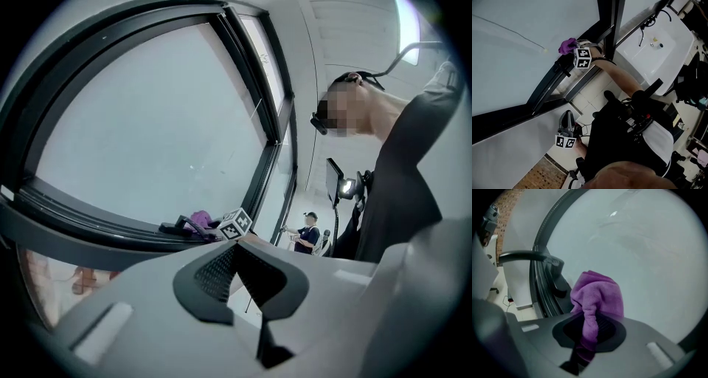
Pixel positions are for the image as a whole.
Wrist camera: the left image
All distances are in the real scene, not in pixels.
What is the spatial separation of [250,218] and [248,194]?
15.5cm

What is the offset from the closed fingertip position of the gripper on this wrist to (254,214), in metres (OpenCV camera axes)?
(0.109, 0.115, 0.592)

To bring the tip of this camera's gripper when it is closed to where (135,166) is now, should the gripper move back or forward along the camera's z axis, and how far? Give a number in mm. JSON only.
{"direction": "forward", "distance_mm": 105}

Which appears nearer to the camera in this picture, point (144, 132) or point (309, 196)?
point (144, 132)

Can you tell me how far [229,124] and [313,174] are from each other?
294.1 cm

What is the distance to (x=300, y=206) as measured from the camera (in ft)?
10.870

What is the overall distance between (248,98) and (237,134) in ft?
0.780

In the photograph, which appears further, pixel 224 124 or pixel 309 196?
pixel 309 196

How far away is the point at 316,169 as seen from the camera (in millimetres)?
2424

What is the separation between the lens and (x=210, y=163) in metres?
0.424

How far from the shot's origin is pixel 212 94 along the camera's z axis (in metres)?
0.338

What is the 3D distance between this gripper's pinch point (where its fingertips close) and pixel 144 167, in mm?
295

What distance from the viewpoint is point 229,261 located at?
0.090 meters

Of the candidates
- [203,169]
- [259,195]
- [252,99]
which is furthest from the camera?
[259,195]

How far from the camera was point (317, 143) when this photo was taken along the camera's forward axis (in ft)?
5.363

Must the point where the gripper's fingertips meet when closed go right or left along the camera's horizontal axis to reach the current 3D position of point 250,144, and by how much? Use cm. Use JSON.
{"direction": "right", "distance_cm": 8.0}

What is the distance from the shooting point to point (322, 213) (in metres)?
3.048

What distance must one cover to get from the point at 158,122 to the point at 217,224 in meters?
0.402

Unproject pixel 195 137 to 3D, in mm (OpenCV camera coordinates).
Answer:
(-139, -170, 341)

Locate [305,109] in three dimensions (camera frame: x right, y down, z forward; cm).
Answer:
(94.7, -108.3, 119.6)

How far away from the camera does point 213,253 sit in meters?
0.079

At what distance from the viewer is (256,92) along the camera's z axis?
18.17 inches

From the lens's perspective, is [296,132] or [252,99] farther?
[296,132]

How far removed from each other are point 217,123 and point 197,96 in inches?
5.12

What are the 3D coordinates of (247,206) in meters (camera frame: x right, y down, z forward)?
(0.065, 0.116, 0.709)

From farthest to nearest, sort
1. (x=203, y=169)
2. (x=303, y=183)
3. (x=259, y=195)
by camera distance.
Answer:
(x=303, y=183) → (x=259, y=195) → (x=203, y=169)

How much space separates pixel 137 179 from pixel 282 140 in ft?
3.108
